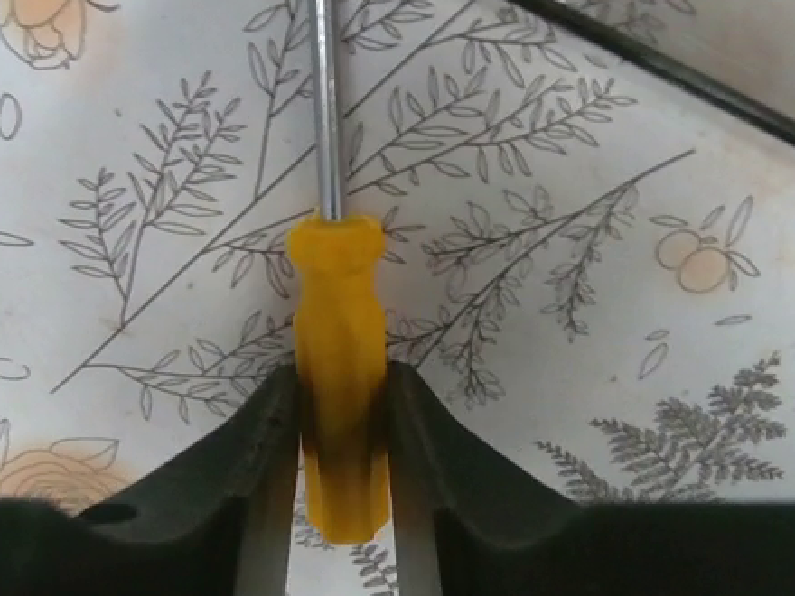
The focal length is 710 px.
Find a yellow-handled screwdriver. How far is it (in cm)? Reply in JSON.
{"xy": [335, 246], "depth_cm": 12.7}
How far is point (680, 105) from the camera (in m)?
0.128
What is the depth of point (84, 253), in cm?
14.1
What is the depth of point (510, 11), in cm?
12.2
